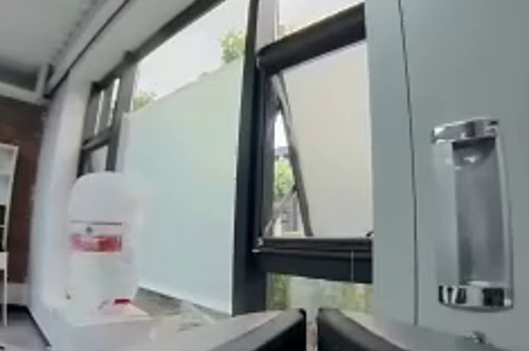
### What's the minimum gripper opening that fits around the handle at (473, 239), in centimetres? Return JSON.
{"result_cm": 3.8}

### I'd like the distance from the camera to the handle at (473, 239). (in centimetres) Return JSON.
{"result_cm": 17.4}

